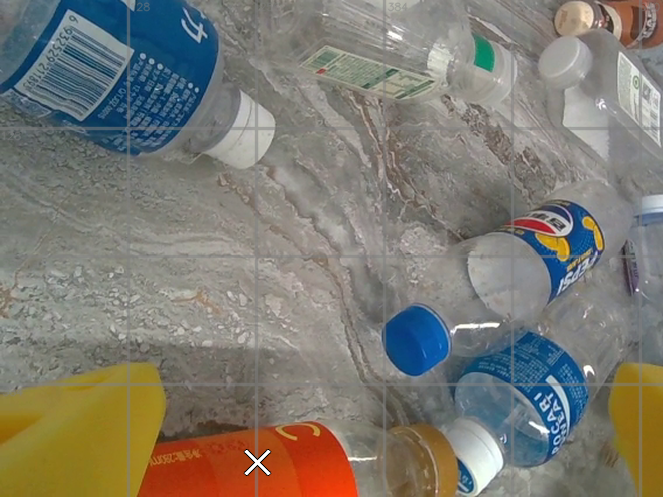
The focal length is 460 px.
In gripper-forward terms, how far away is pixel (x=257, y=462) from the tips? approx. 3.1 cm
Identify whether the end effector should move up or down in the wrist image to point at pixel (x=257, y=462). down
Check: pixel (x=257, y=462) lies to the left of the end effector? yep
